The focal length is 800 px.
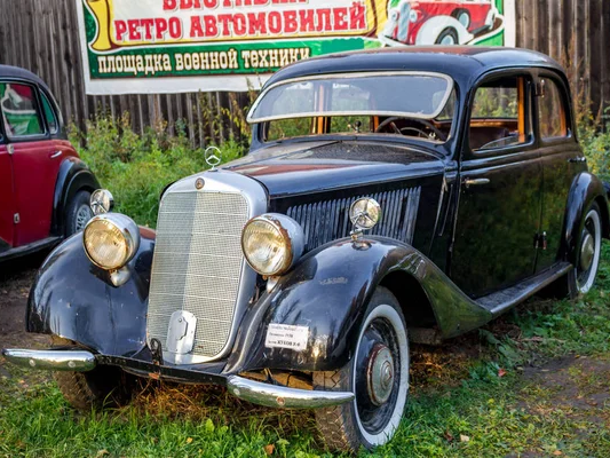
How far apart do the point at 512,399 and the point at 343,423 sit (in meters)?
1.15

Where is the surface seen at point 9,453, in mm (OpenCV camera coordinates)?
(-1252, 953, 3371)

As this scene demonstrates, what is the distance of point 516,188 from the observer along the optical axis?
474 cm

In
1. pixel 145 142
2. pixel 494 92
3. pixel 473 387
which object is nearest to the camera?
pixel 473 387

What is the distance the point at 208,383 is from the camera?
10.3ft

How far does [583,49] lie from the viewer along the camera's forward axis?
8504mm

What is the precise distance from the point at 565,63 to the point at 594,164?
1.45 metres

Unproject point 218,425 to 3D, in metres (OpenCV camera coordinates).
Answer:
(-0.38, 0.87, 3.52)

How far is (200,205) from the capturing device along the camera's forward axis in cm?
342

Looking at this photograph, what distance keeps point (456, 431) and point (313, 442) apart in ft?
2.15

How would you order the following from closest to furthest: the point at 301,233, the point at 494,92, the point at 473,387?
the point at 301,233, the point at 473,387, the point at 494,92

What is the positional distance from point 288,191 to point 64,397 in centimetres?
148

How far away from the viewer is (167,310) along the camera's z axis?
338 centimetres

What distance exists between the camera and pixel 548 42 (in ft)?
28.3

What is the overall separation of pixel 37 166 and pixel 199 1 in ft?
14.1

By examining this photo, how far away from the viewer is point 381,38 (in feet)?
29.7

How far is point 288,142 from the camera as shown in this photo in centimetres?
465

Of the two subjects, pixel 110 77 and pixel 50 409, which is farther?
pixel 110 77

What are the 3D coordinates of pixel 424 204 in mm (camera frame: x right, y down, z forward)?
(612, -127, 4106)

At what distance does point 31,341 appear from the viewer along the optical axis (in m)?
4.90

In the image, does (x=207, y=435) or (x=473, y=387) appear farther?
(x=473, y=387)

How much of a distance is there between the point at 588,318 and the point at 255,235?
109 inches

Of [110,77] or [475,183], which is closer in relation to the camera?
[475,183]
